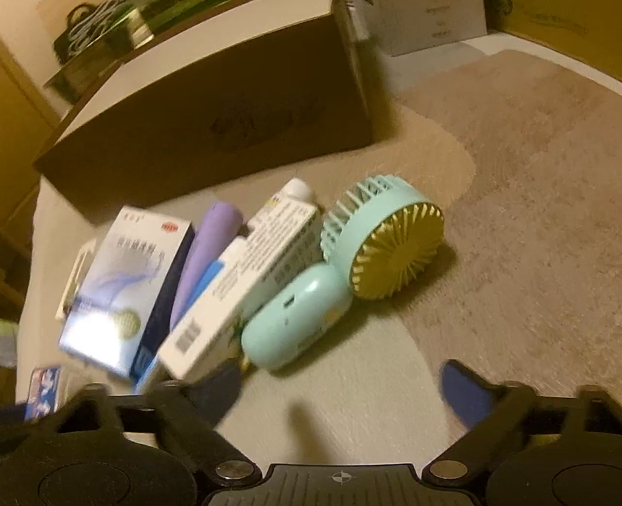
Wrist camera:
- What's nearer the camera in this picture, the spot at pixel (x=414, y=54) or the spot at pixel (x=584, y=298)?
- The spot at pixel (x=584, y=298)
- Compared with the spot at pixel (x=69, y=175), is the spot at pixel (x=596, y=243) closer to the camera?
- Yes
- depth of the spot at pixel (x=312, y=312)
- Approximately 184 mm
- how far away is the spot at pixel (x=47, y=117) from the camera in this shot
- Approximately 1397 mm
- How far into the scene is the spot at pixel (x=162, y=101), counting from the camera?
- Approximately 257 mm
